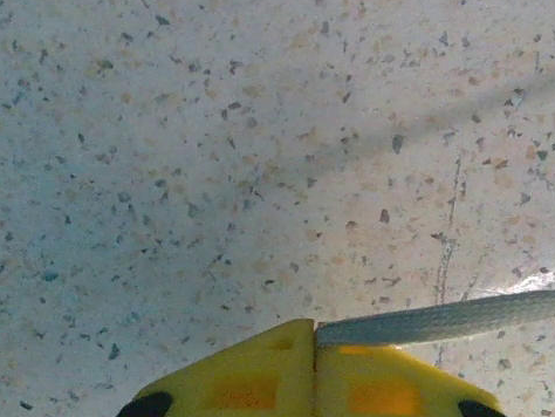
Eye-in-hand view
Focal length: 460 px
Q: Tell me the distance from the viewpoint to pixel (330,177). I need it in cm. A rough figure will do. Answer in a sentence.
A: The depth at pixel (330,177) is 11 cm.
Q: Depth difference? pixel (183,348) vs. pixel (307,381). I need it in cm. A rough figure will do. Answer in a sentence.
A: The distance from the camera to pixel (183,348) minus the distance to pixel (307,381) comes out to 6 cm.
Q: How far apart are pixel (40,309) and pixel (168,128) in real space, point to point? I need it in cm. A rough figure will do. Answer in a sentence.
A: The direct distance between pixel (40,309) and pixel (168,128) works out to 6 cm.
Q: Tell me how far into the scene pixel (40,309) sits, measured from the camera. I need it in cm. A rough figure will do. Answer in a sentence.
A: The estimated depth of pixel (40,309) from the camera is 12 cm.
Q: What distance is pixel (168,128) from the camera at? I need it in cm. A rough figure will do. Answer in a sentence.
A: Seen from the camera, pixel (168,128) lies at a depth of 11 cm.
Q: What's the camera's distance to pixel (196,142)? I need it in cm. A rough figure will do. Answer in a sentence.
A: In this image, the depth of pixel (196,142) is roughly 11 cm.
